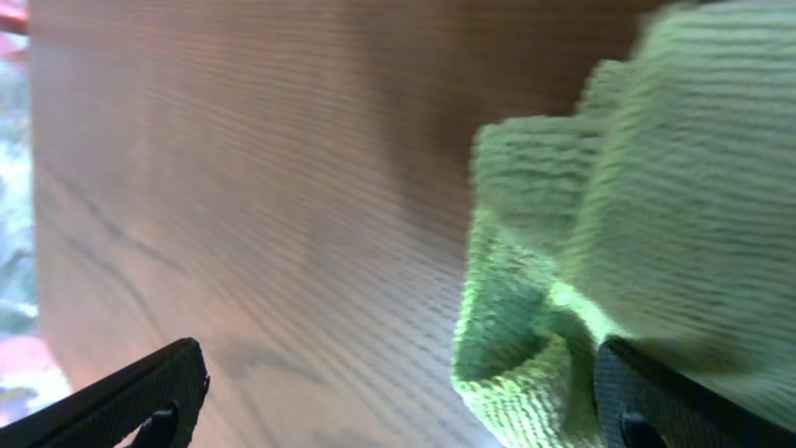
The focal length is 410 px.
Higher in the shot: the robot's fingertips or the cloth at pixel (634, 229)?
the cloth at pixel (634, 229)
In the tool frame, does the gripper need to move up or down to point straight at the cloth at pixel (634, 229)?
up
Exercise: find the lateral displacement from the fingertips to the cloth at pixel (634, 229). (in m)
0.053 m to the right
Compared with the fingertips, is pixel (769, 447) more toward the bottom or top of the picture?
bottom
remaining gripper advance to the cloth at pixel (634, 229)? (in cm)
0.8 cm
